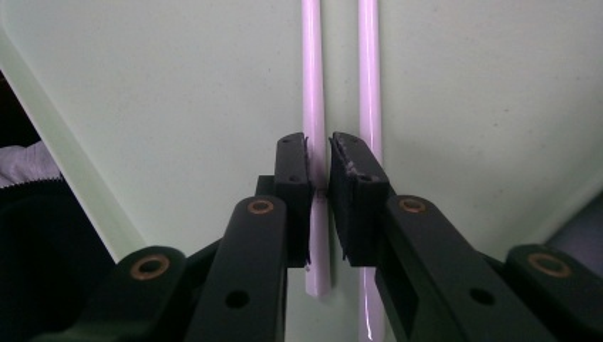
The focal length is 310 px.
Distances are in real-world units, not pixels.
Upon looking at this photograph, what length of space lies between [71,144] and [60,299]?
9.6 centimetres

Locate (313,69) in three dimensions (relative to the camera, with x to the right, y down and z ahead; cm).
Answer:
(0.5, -3.7, 11.3)

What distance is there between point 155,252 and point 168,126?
0.104 meters

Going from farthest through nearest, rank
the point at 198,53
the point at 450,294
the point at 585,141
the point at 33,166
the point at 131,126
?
the point at 33,166 → the point at 131,126 → the point at 198,53 → the point at 585,141 → the point at 450,294

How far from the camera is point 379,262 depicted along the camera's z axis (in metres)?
0.079

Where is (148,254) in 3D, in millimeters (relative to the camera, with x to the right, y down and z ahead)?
(-31, 17, 62)

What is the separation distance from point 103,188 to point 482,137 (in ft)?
0.603

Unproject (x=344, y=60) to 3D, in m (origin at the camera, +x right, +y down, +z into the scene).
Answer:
(0.016, -0.039, 0.109)

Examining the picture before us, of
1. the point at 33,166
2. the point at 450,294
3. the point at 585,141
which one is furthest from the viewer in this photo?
the point at 33,166

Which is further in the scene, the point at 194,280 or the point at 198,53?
the point at 198,53

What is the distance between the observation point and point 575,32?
80mm

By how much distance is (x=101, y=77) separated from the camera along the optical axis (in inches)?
7.12

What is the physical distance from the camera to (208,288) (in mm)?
52

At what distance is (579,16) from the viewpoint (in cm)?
8.0

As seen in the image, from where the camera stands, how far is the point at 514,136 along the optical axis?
0.085 metres

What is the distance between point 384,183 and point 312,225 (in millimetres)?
33

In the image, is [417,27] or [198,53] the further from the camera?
[198,53]

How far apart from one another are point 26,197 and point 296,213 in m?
0.211

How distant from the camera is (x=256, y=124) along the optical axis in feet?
0.413

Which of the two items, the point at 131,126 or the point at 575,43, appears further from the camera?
the point at 131,126

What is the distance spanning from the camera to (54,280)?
0.623ft

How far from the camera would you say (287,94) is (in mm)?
119

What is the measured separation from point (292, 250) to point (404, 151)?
47mm
